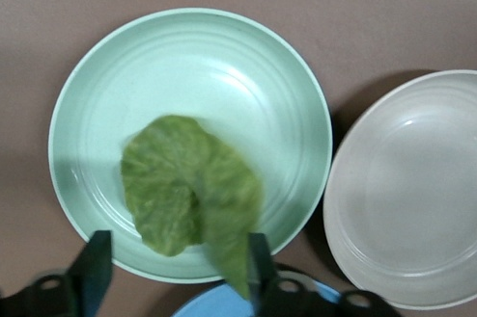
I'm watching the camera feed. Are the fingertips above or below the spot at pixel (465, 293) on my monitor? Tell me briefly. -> The fingertips appear above the spot at pixel (465, 293) in the frame.
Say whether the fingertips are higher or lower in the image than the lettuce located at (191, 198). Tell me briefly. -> In the image, the fingertips appear lower than the lettuce located at (191, 198).
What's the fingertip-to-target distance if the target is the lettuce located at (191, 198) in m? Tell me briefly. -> Around 0.108 m to the lettuce located at (191, 198).
